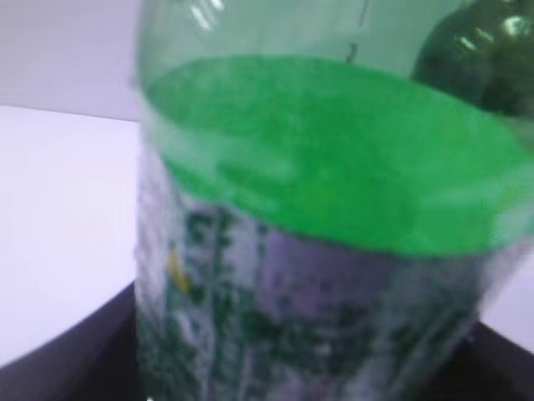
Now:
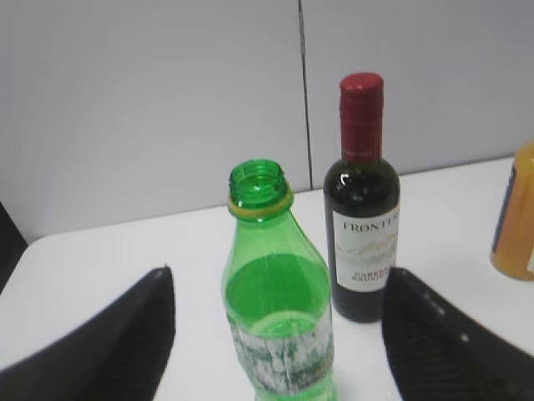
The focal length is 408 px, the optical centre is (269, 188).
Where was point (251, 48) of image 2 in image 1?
out of view
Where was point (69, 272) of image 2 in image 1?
out of view
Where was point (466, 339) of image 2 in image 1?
on the gripper
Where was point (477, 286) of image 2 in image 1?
out of view
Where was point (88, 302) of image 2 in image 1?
out of view
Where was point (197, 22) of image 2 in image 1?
out of view
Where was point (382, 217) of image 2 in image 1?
out of view
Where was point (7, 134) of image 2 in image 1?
out of view
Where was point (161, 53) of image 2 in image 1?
out of view
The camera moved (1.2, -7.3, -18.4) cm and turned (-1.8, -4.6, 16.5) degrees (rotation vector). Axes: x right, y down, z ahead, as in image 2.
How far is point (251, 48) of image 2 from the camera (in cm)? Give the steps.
Same point in image 1: out of view, so can't triangulate
Estimated depth ≈ 46.8 cm
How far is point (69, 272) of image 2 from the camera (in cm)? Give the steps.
Same point in image 1: out of view, so can't triangulate
Estimated depth ≈ 49.2 cm
